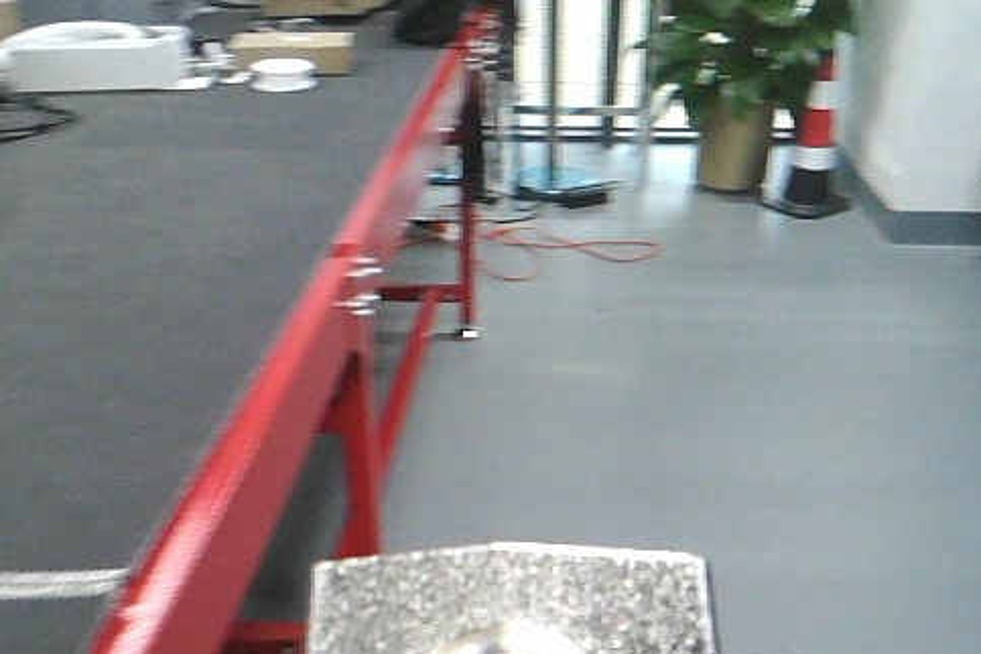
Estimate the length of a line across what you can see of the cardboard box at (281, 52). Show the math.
Real size ≈ 22.6 cm
Endpoints: (232, 51), (352, 54)
Size in pixels = √((352 - 232)² + (54 - 51)²) = 120 px
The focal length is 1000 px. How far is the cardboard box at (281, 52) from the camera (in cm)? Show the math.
Distance = focal length × real size / size in pixels = 1000 × 22.6 / 120 = 188.3 cm
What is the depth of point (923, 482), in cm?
207.2
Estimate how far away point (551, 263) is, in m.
3.032
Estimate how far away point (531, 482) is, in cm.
206.4
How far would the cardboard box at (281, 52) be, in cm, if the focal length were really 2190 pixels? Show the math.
Distance = focal length × real size / size in pixels = 2190 × 22.6 / 120 = 412.4 cm
